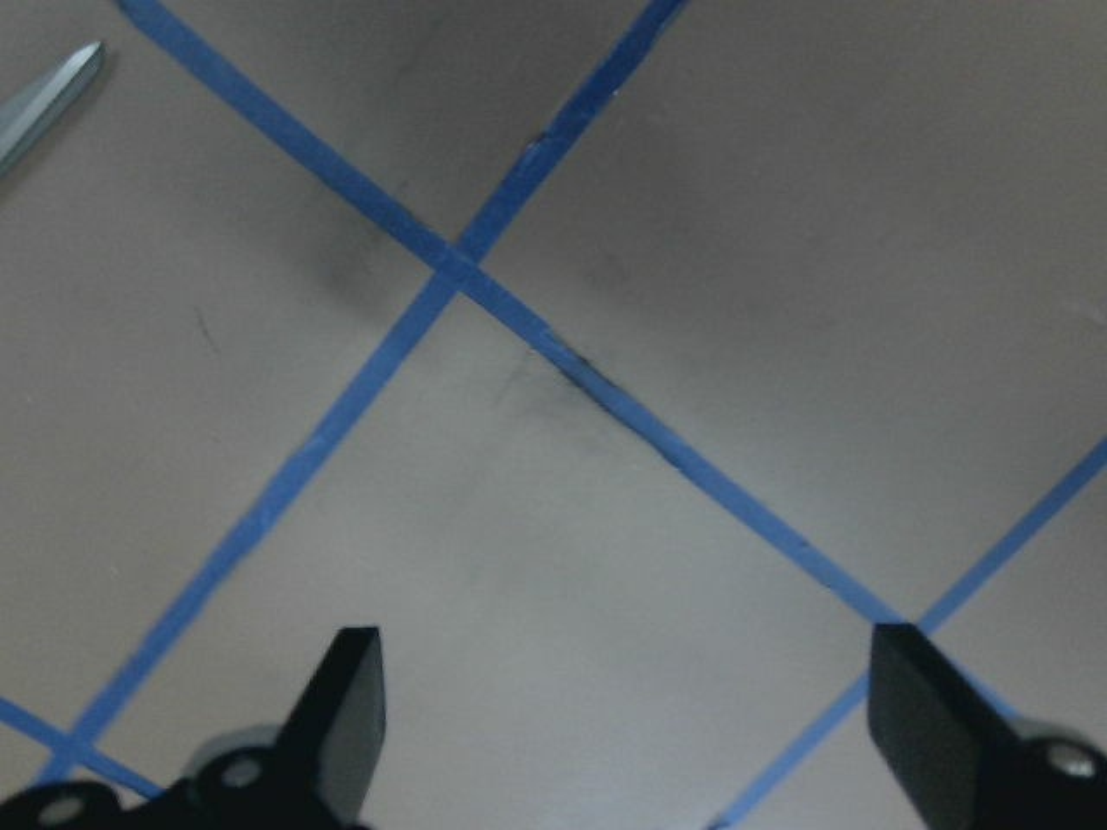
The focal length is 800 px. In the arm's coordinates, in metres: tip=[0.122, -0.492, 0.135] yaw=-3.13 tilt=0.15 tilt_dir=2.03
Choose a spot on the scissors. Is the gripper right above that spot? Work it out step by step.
Scissors: at (28, 113)
Where the gripper would land: (568, 489)
Gap right in the picture ~ -0.161 m
Gap up in the picture ~ 0.127 m
Picture right, in the arm's axes = (cos(yaw), sin(yaw)) = (cos(-3.13), sin(-3.13)) = (-1.000, -0.012)
Picture up, in the arm's axes = (-sin(yaw), cos(yaw)) = (0.012, -1.000)
Move = gap right * picture right + gap up * picture up = -0.161 * (-1.000, -0.012) + 0.127 * (0.012, -1.000) = (0.163, -0.125) m
Goal = tip + move = (0.122, -0.492) + (0.163, -0.125) = (0.285, -0.617) m
Length of the move = sqrt(0.163**2 + (-0.125)**2) = 0.205 m
Lined up (within 0.02 m)? 0.205 >= 0.02, so no
